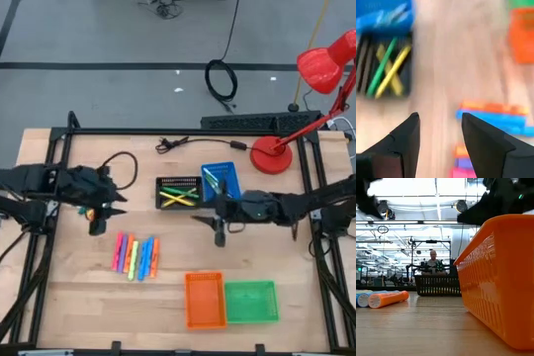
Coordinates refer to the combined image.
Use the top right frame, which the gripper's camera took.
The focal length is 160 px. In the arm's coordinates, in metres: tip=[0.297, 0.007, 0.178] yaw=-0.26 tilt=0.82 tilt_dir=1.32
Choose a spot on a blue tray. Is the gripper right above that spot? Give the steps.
Blue tray: at (380, 15)
Where the gripper would land: (432, 150)
Error right in the picture ≈ -0.112 m
Error up in the picture ≈ 0.284 m
Picture right, in the arm's axes = (cos(yaw), sin(yaw)) = (cos(-0.26), sin(-0.26)) = (0.966, -0.257)
Picture up, in the arm's axes = (-sin(yaw), cos(yaw)) = (0.257, 0.966)
Move = error right × picture right + error up × picture up = -0.112 × (0.966, -0.257) + 0.284 × (0.257, 0.966) = (-0.035, 0.303) m
Target = tip + move = (0.297, 0.007) + (-0.035, 0.303) = (0.262, 0.310) m
Distance to move = √((-0.035)² + 0.303²) = 0.305 m
Lined up (within 0.02 m)? 0.305 ≥ 0.02, so no
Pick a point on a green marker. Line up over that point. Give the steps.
Green marker: at (381, 67)
Where the gripper would land: (432, 150)
Error right in the picture ≈ -0.104 m
Error up in the picture ≈ 0.162 m
Picture right, in the arm's axes = (cos(yaw), sin(yaw)) = (cos(-0.26), sin(-0.26)) = (0.966, -0.257)
Picture up, in the arm's axes = (-sin(yaw), cos(yaw)) = (0.257, 0.966)
Move = error right × picture right + error up × picture up = -0.104 × (0.966, -0.257) + 0.162 × (0.257, 0.966) = (-0.059, 0.183) m
Target = tip + move = (0.297, 0.007) + (-0.059, 0.183) = (0.238, 0.190) m
Distance to move = √((-0.059)² + 0.183²) = 0.192 m
Lined up before moving (within 0.02 m)? 0.192 ≥ 0.02, so no
